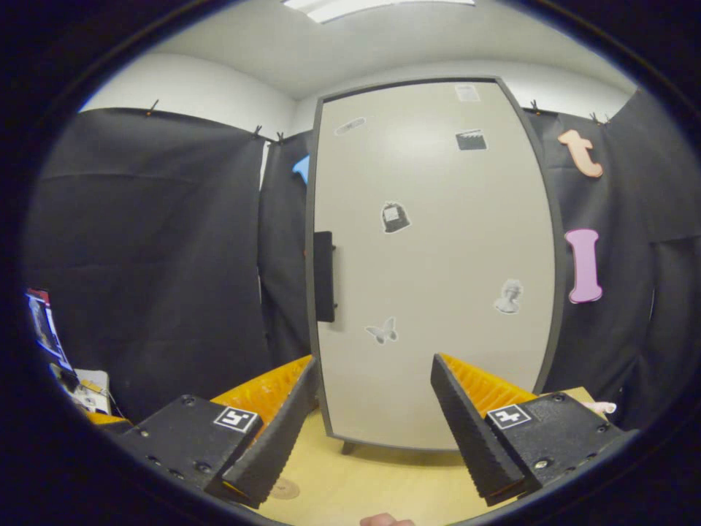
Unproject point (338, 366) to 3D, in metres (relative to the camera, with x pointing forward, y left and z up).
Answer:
(0.386, 0.025, -0.211)

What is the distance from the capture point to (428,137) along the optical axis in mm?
319

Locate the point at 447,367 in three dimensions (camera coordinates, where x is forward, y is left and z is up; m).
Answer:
(0.117, -0.057, -0.070)

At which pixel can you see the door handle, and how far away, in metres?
[324, 277], 0.358 metres

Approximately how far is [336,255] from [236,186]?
0.97 metres

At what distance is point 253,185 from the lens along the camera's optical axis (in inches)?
47.36

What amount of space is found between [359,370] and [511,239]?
0.34 m

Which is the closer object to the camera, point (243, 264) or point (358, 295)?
point (358, 295)

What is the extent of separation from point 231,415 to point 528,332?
357mm

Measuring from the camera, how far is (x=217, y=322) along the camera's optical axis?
0.93 metres

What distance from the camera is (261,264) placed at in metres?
1.24

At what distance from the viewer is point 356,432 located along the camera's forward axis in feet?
1.24

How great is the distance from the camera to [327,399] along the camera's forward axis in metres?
0.40

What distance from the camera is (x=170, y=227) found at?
92.7 centimetres

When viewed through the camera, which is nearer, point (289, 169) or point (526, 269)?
point (526, 269)

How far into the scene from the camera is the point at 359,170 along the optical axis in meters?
0.37

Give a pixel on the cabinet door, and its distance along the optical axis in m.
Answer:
[434, 263], 0.318 m

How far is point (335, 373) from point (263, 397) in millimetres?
341

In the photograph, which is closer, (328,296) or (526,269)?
(526,269)
